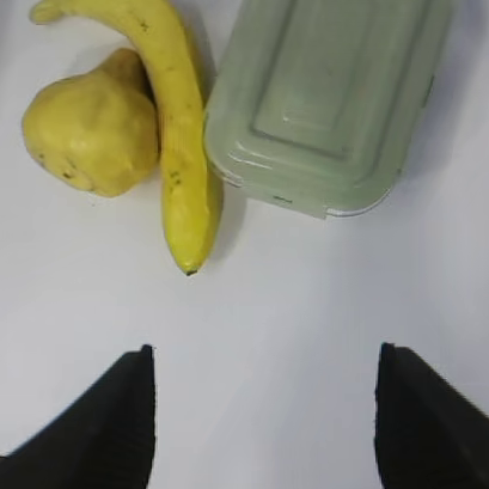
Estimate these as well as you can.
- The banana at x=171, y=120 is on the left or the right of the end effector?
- That's left.
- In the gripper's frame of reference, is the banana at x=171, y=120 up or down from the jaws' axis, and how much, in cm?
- 1.3 cm up in the wrist view.
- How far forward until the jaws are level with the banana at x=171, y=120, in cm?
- It's 22.7 cm.
